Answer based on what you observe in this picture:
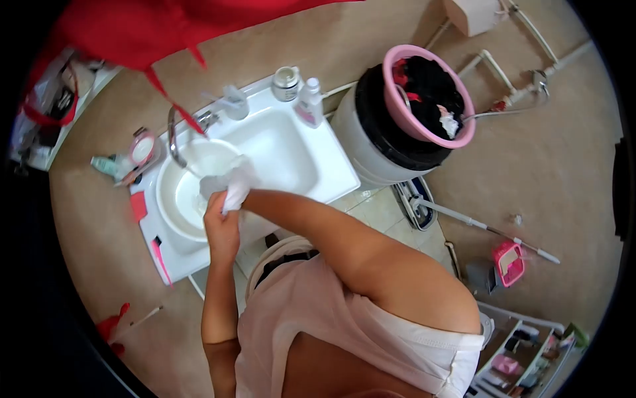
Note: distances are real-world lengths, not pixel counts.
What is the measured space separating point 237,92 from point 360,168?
1.943ft

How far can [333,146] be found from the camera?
2.199ft

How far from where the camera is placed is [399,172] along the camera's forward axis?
84.3 centimetres

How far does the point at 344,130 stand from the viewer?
897mm

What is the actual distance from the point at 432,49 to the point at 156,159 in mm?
1323

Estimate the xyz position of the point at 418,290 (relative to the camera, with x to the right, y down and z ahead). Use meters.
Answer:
(0.098, 0.100, 0.163)

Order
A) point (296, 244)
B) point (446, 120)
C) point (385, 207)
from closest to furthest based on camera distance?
point (296, 244)
point (446, 120)
point (385, 207)

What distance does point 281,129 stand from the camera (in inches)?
29.04

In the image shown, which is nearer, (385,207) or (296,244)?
(296,244)

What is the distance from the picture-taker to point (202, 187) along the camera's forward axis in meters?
0.496

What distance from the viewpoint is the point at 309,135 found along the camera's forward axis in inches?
26.57

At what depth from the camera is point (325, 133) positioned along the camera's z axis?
0.672 meters

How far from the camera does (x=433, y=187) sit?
139.1 centimetres

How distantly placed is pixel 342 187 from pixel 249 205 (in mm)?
355

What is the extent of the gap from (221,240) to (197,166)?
0.484 m

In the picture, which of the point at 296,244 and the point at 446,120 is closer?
the point at 296,244

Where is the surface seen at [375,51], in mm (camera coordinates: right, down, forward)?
(251, -604, 731)

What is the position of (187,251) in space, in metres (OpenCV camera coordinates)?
(-0.427, 0.207, 0.540)

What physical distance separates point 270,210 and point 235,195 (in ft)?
0.237

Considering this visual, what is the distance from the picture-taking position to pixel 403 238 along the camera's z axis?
1.396 m

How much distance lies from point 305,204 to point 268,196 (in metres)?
0.080

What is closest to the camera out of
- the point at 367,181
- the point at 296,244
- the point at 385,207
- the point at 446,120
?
the point at 296,244

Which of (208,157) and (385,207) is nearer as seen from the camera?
(208,157)
